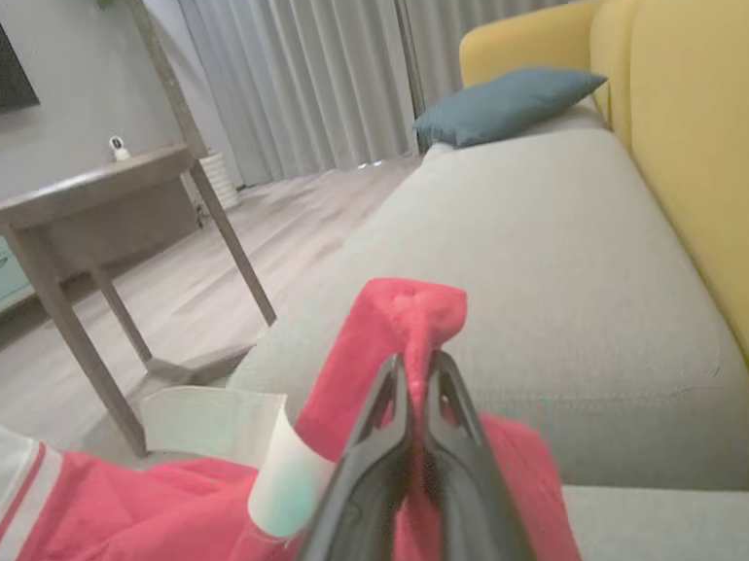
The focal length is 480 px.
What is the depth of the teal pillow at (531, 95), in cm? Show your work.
Actual span ≈ 54.7 cm
Opposite edges: (421, 137), (592, 73)
Span in pixels = √((592 − 421)² + (137 − 73)²) = 183 px
Depth = focal length × actual span ÷ span in pixels = 480 × 54.7 ÷ 183 = 143.5 cm
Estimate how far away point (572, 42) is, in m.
2.211
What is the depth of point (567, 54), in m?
2.243
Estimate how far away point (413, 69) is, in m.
3.284
